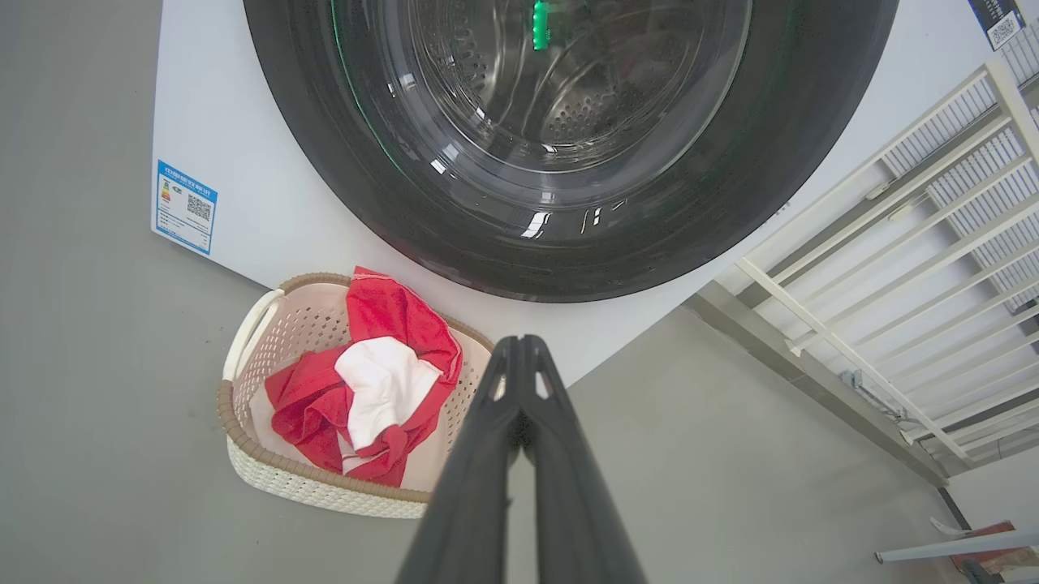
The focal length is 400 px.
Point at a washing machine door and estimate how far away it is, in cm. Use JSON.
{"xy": [325, 122], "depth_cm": 33.5}
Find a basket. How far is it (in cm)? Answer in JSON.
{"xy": [308, 489], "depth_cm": 32.4}
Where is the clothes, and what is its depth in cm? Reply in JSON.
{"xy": [312, 405], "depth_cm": 36.3}
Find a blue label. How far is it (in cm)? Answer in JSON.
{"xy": [185, 207], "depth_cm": 43.9}
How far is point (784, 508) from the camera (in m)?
0.910
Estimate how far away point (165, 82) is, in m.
0.353
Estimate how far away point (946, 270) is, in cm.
123.0
